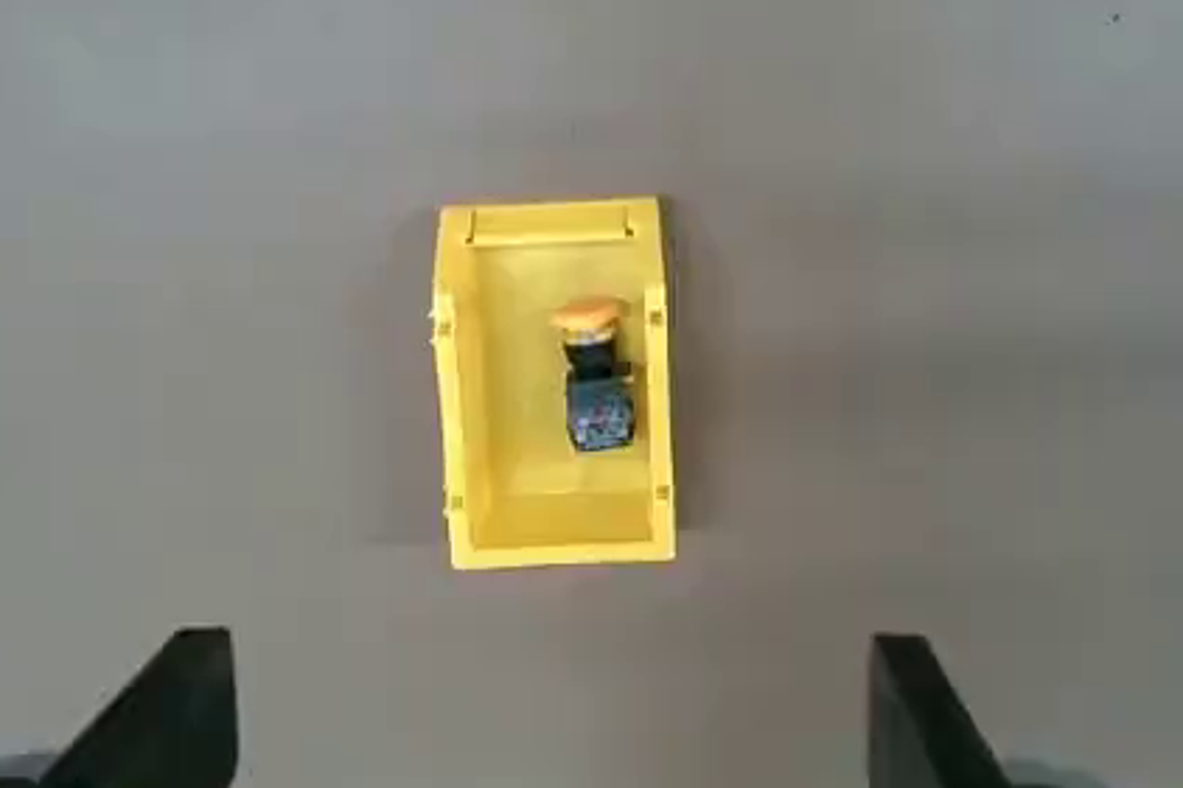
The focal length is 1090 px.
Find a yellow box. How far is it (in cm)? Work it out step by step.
Position in the image: (461, 410)
Opposite edges: (547, 203), (565, 564)
Size in pixels = √((565 − 547)² + (564 − 203)²) = 361 px
True size ≈ 18.6 cm
Depth = focal length × true size ÷ size in pixels = 1090 × 18.6 ÷ 361 = 56.2 cm
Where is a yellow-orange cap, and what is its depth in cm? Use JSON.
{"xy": [587, 315], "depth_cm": 58.7}
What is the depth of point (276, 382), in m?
0.609
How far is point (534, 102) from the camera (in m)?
0.584
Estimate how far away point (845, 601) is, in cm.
63.4
